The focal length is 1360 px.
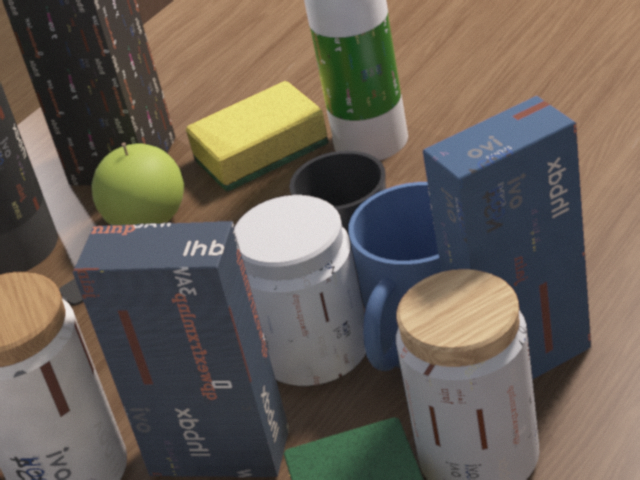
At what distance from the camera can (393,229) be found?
0.901 m

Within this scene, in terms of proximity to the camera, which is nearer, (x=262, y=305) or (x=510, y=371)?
(x=510, y=371)

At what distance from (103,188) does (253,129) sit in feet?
0.440

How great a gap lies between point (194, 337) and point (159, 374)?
0.041 m

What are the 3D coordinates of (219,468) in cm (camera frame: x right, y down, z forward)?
(-6.2, 14.0, 83.3)

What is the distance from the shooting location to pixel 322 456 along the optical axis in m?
0.793

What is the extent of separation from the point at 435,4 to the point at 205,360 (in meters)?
0.576

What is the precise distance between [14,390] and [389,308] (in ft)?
0.778

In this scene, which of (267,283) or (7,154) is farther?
(7,154)

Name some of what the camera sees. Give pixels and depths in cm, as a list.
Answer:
- jar (468, 378): 72.3 cm
- box (185, 347): 76.9 cm

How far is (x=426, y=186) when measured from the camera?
2.891 feet

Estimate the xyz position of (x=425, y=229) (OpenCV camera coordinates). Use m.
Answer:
(0.070, -0.007, 0.905)

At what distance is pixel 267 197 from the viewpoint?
105.7 centimetres

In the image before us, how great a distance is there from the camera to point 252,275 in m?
0.836

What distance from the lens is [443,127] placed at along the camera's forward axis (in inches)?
42.89

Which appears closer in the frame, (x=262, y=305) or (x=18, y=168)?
(x=262, y=305)

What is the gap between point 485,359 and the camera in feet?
2.363

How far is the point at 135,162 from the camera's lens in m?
1.014
